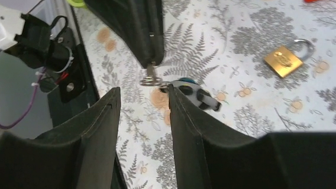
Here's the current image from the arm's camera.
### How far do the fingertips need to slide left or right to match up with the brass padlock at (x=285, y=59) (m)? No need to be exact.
right by 0.18 m

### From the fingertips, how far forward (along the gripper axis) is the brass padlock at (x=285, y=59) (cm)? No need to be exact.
12 cm

